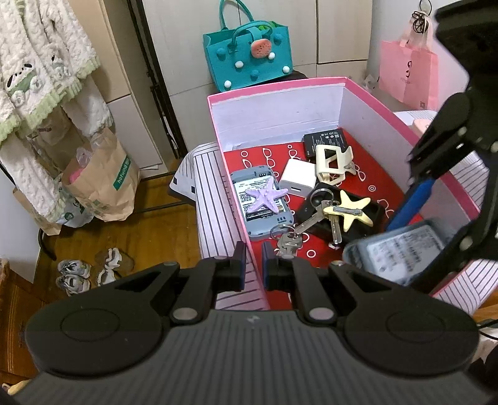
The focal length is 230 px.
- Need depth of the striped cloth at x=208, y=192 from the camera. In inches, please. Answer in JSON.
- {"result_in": 12.7}
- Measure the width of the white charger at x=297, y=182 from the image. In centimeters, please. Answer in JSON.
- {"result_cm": 4.3}
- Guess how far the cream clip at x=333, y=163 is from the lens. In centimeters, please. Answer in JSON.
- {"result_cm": 28.9}
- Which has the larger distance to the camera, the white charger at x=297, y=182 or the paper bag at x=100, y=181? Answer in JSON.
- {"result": "paper bag"}
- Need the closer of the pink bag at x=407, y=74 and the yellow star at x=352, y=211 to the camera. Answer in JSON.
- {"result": "yellow star"}
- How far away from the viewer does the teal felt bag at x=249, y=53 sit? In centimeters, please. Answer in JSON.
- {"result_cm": 69.5}
